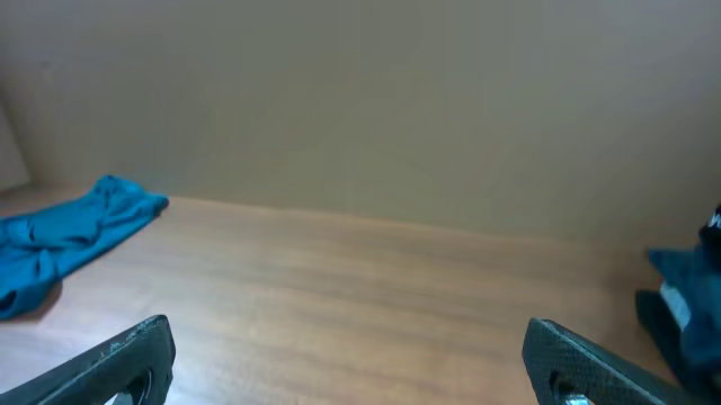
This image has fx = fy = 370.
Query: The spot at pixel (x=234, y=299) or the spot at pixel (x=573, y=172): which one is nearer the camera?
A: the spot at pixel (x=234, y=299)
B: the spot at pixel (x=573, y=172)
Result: A
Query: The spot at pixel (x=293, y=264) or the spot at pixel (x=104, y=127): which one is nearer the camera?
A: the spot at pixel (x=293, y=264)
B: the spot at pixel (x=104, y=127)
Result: A
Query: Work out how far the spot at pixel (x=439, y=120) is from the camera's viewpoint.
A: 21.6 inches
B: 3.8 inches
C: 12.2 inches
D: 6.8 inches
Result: A
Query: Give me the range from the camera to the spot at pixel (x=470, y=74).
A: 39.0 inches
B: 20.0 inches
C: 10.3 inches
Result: B
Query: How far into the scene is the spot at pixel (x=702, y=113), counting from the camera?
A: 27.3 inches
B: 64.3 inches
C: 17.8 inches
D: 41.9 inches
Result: C
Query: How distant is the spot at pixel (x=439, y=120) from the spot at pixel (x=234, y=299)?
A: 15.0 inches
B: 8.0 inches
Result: A
